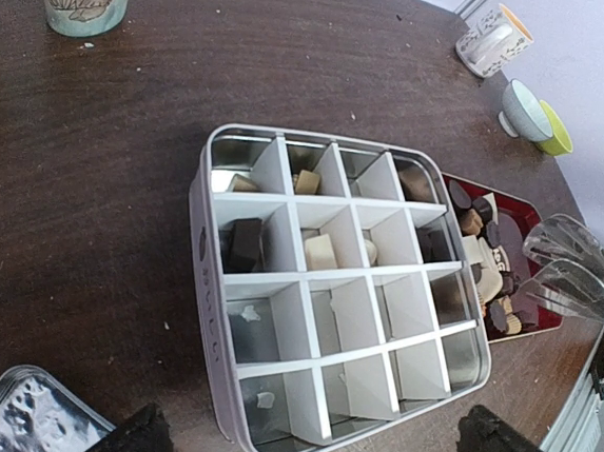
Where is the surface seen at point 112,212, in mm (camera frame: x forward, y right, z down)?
(202, -119, -10)

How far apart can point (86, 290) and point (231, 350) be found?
3.88 inches

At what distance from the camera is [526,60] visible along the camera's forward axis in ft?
2.064

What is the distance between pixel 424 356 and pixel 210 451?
0.490ft

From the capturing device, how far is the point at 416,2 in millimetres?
573

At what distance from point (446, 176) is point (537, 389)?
26.6 centimetres

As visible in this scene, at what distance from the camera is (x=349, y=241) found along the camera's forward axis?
21.7 centimetres

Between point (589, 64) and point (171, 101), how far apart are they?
0.773 m

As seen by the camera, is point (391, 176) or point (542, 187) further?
point (542, 187)

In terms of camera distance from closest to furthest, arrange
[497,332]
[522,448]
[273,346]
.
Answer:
[522,448] < [273,346] < [497,332]

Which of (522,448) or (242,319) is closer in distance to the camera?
(522,448)

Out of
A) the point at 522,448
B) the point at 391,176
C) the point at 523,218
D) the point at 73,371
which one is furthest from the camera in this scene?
the point at 523,218

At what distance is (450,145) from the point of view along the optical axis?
0.395 metres

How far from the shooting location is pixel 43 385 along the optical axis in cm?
14.3

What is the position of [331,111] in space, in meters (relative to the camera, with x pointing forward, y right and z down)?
(0.322, 0.027, -0.108)

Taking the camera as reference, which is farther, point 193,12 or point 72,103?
point 193,12

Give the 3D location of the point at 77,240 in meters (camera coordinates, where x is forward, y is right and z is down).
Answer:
(0.185, -0.136, 0.007)

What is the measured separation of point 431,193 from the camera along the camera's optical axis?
26.9 cm

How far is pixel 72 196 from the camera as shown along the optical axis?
0.632 ft

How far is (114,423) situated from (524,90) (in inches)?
26.52

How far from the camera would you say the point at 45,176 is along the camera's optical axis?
0.189m

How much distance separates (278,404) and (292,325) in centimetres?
5.5

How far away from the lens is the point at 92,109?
0.220 m
